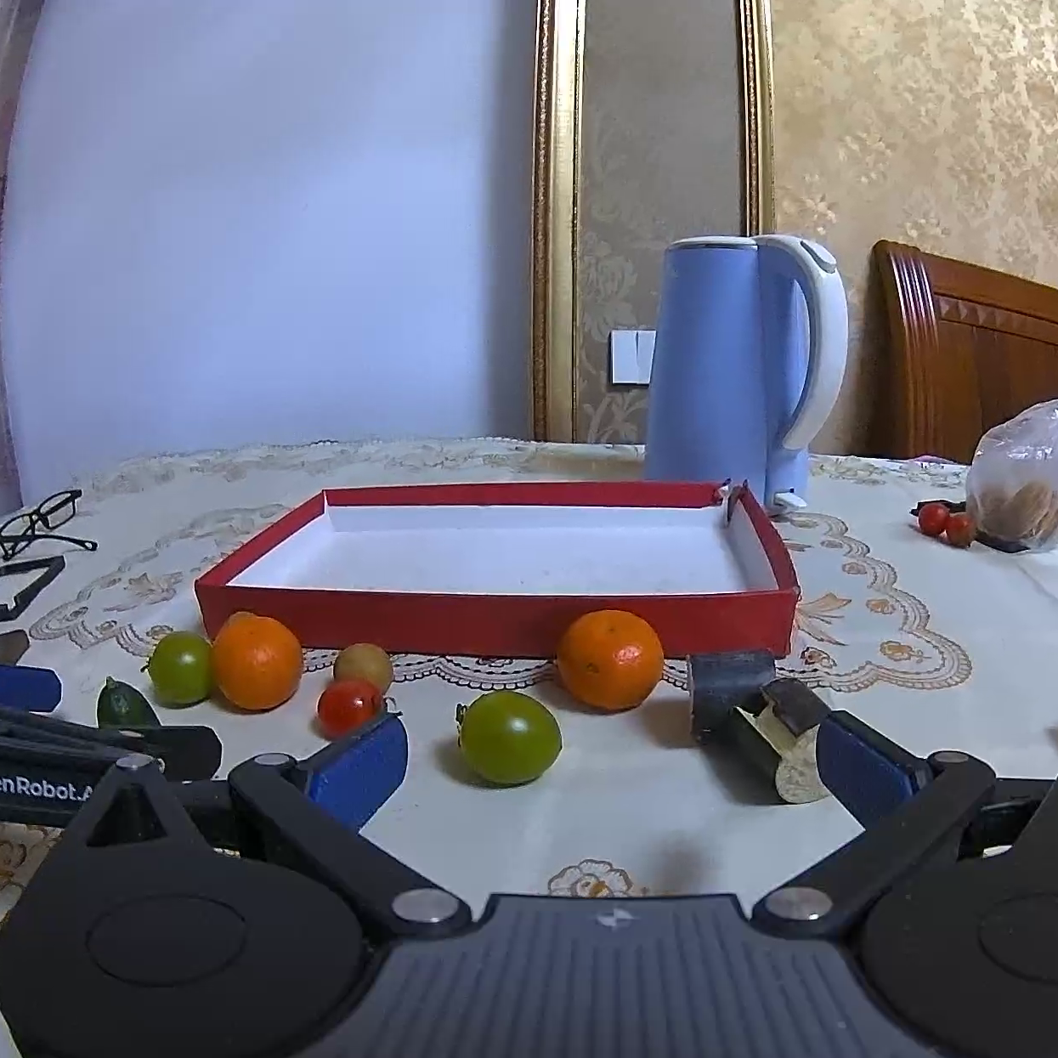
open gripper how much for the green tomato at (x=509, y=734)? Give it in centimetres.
~3.5 centimetres
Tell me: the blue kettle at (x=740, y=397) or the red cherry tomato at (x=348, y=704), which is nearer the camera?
the red cherry tomato
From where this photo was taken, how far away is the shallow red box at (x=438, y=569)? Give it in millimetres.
~394 millimetres
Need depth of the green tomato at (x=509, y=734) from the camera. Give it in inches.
~8.1 inches
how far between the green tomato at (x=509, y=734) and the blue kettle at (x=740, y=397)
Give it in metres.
~0.361 metres
